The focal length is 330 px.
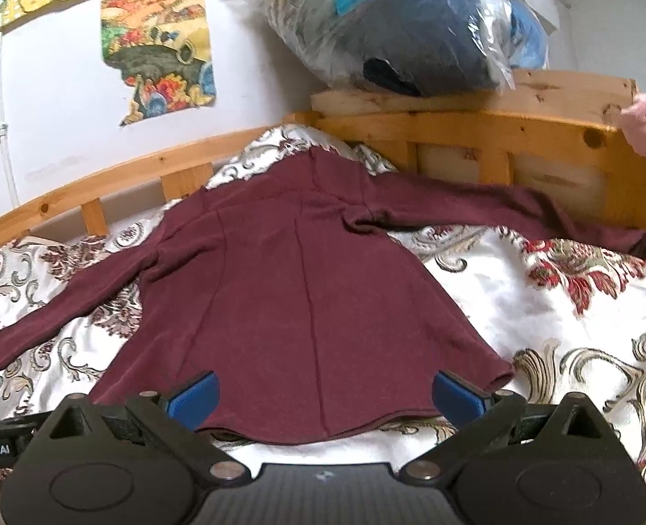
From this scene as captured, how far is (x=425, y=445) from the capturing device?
0.574 feet

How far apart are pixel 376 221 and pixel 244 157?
32.3cm

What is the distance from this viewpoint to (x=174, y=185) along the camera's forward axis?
2.168 ft

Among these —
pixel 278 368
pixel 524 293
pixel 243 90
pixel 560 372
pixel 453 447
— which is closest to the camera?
pixel 453 447

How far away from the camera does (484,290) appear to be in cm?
26.6

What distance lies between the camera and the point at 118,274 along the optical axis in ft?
1.407

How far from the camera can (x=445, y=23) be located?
0.308 metres

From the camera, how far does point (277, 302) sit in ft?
1.194

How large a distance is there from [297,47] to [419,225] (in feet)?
1.493

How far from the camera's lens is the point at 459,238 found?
0.337 metres

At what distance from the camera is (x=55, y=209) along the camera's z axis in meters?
0.529

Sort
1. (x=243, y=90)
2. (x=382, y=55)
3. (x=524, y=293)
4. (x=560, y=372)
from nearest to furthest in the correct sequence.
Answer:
(x=560, y=372) < (x=524, y=293) < (x=382, y=55) < (x=243, y=90)

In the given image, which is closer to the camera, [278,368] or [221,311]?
[278,368]

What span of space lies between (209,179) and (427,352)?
565 mm

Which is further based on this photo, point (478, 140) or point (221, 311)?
point (478, 140)

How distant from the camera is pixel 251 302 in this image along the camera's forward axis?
1.230 ft

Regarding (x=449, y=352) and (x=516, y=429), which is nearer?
(x=516, y=429)

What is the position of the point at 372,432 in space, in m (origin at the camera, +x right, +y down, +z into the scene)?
(0.033, 0.111, 0.199)

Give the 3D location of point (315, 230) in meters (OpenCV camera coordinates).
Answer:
(-0.010, -0.044, 0.457)

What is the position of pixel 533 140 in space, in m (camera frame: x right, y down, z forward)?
(0.262, -0.161, 0.339)

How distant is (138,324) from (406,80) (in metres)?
0.495

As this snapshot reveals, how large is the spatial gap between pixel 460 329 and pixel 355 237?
0.209m

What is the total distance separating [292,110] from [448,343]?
0.747 meters
